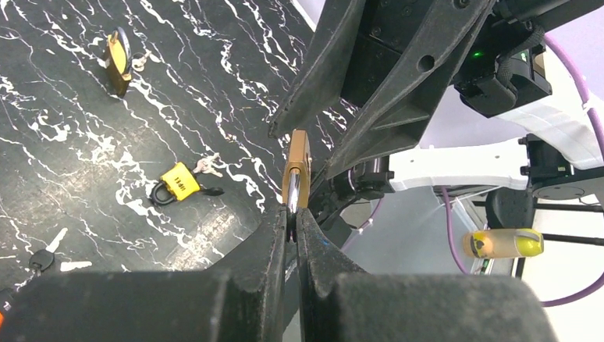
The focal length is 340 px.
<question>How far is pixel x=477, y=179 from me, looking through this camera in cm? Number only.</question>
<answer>49.8</answer>
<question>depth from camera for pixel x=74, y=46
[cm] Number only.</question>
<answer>46.4</answer>
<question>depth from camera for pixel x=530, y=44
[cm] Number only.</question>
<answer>25.2</answer>
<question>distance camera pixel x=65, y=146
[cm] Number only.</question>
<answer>43.1</answer>
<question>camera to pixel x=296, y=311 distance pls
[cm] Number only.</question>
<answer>57.1</answer>
